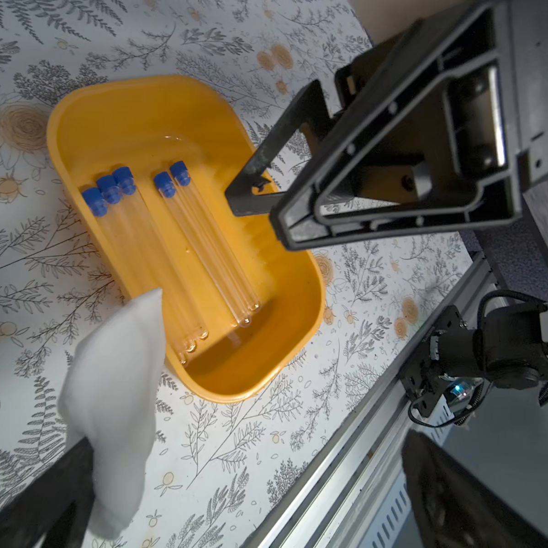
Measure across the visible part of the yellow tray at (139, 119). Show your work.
Actual span ≈ 24.2 cm
Edges: (111, 81), (275, 377)
Span in the image = √((275 − 111)² + (377 − 81)²) = 338 px
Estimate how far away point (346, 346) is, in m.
0.38
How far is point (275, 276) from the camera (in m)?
0.33
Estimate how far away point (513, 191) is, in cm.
9.7
